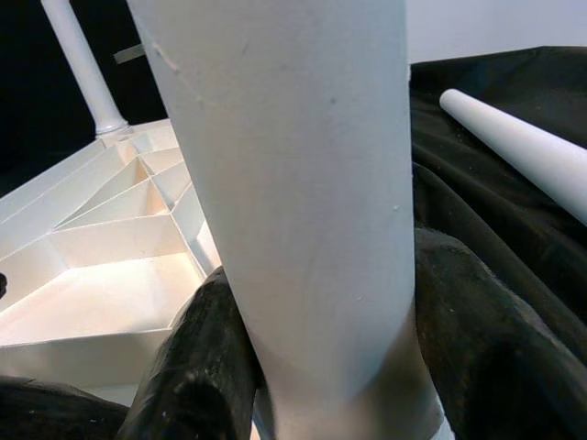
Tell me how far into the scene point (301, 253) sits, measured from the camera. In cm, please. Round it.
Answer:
Roughly 6cm.
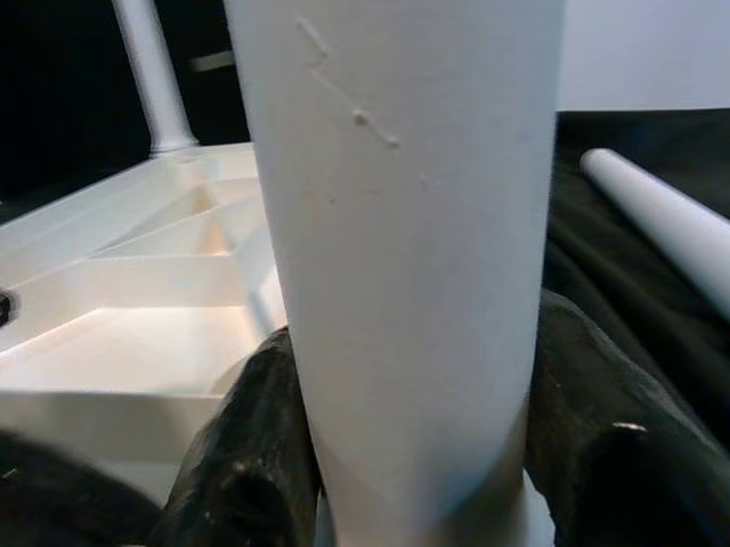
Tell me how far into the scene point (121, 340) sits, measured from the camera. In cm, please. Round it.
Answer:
Roughly 25cm.
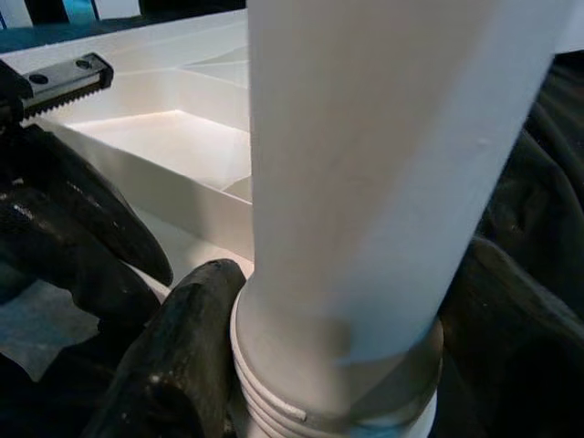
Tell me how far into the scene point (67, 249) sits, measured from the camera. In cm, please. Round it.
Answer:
Roughly 10cm.
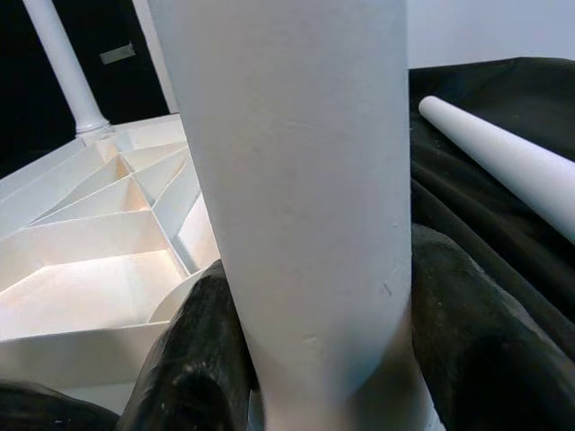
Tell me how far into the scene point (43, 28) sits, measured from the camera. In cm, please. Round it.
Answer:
Roughly 49cm.
